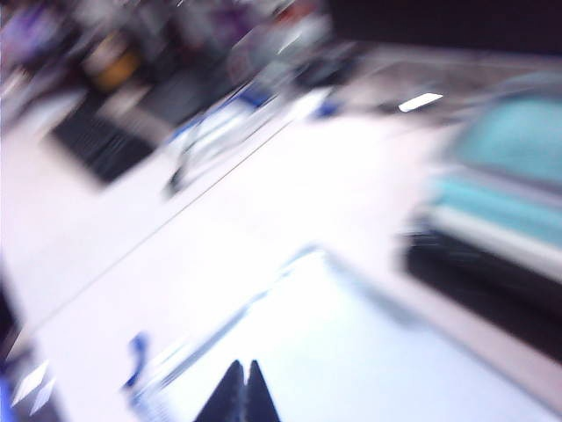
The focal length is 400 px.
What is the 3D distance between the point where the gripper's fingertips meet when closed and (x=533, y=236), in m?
0.27

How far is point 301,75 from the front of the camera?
0.71 meters

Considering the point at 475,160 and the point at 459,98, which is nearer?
the point at 475,160

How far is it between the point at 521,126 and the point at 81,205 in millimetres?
659

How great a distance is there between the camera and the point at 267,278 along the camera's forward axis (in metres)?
0.44

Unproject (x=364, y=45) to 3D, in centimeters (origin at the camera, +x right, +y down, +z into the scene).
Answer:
(7.1, -14.9, 36.3)

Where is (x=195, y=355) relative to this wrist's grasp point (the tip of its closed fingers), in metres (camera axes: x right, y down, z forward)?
(-0.082, 0.109, 0.306)

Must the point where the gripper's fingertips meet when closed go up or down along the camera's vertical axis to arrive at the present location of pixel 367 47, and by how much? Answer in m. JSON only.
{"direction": "up", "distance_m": 0.184}

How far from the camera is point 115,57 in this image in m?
1.00

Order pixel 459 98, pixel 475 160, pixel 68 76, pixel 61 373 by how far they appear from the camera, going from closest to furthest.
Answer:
1. pixel 475 160
2. pixel 61 373
3. pixel 459 98
4. pixel 68 76

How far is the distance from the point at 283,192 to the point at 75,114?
632 mm

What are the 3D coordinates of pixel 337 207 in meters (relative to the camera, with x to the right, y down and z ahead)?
(0.063, -0.002, 0.486)

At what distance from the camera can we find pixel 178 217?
0.58 meters

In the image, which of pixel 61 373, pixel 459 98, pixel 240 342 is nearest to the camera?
pixel 240 342

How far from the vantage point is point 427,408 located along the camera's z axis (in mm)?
302

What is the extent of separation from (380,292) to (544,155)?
179 millimetres

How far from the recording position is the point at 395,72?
0.59 meters

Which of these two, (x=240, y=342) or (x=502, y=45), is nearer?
(x=502, y=45)

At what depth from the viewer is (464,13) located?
0.922ft

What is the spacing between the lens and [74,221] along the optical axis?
0.66 metres

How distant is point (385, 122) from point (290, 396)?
39.5cm

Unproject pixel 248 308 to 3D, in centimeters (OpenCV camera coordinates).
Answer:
(-4.0, 10.4, 42.2)

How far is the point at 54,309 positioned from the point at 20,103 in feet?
2.73

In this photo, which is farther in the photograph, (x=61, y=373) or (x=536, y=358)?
(x=61, y=373)

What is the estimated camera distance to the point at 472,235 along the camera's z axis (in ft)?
1.09

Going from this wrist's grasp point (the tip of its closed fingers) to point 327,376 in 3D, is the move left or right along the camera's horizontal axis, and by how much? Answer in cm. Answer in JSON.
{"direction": "right", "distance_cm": 4.5}

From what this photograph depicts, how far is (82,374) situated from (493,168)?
452 mm
